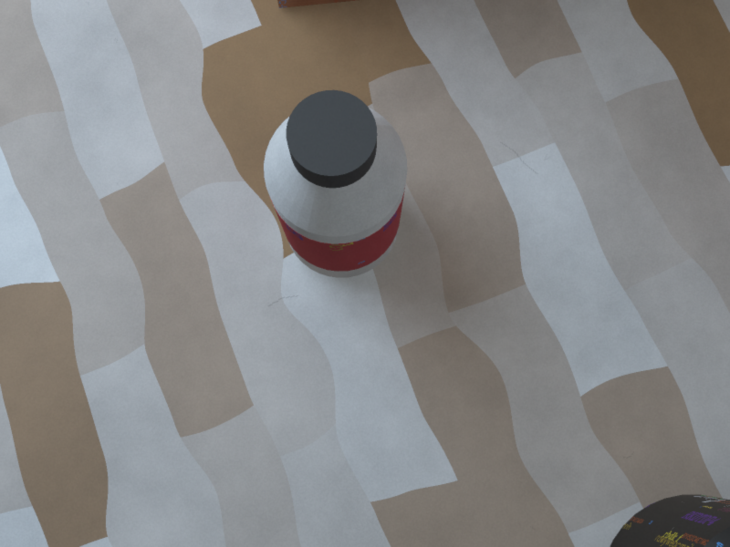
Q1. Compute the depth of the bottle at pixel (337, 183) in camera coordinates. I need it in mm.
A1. 260

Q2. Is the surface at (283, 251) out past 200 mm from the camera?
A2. Yes

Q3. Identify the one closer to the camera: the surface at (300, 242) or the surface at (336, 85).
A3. surface at (300, 242)

